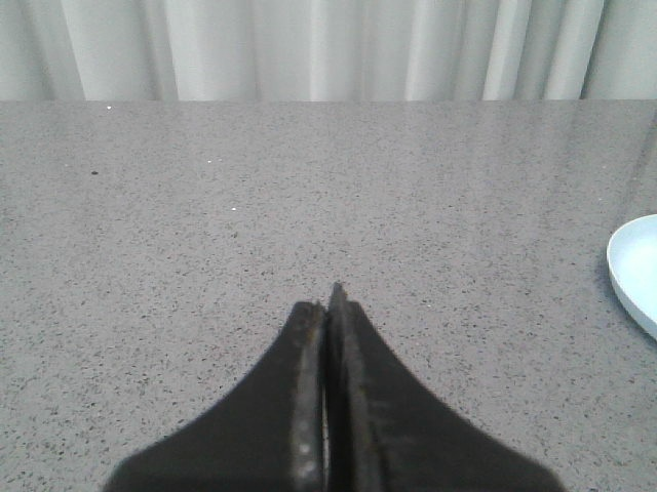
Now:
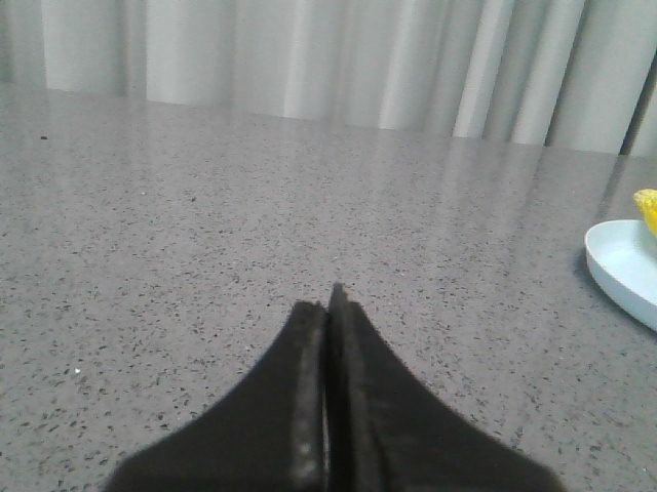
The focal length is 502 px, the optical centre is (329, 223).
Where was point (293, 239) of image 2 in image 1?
[327, 273]
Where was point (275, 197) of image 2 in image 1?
[309, 220]
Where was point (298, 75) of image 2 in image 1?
[320, 58]
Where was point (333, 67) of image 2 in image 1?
[354, 44]
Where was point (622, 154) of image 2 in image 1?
out of view
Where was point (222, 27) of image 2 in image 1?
[240, 19]
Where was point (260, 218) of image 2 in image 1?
[296, 251]
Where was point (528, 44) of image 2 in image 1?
out of view
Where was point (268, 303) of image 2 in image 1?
hidden
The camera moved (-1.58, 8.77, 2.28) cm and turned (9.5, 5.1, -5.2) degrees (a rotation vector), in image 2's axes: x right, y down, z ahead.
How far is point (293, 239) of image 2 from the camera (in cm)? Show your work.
Same point in image 1: (327, 273)
Lens distortion: small
With the camera's turn undone = (327, 273) rotated by (-9.5, -5.1, 5.2) degrees = (273, 357)
Parallax in y = 357 - 239 = 118 px
Pixels from centre = 357 - 223 = 134 px
Depth = (focal length * move down - pixels from centre * move ahead) / parallax = (502 * 8.77 - 134 * 2.28) / 118 = (4402.54 - 305.52) / 118 = 4097.02 / 118 = 34.7 cm
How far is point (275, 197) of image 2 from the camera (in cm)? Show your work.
Same point in image 1: (309, 220)
Lens distortion: small
With the camera's turn undone = (309, 220) rotated by (-9.5, -5.1, 5.2) degrees = (260, 300)
Parallax in y = 300 - 197 = 103 px
Pixels from centre = 300 - 223 = 77 px
Depth = (focal length * move down - pixels from centre * move ahead) / parallax = (502 * 8.77 - 77 * 2.28) / 103 = (4402.54 - 175.56) / 103 = 4226.98 / 103 = 41.0 cm
